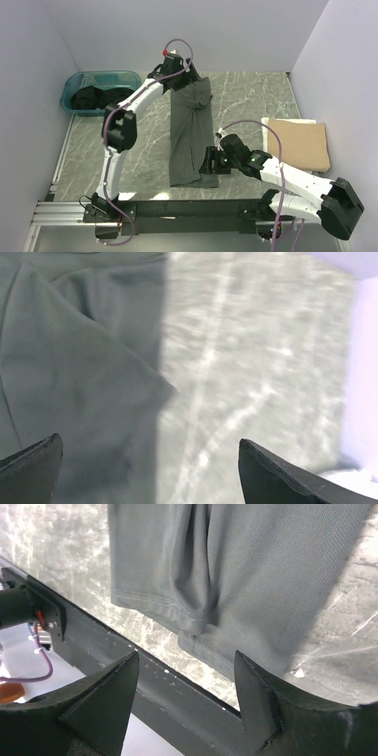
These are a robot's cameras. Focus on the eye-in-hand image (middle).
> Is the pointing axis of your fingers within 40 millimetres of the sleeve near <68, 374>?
nope
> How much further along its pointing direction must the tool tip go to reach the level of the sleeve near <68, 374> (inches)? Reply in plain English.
The approach-axis offset between the TCP and the sleeve near <68, 374> is 4 inches.
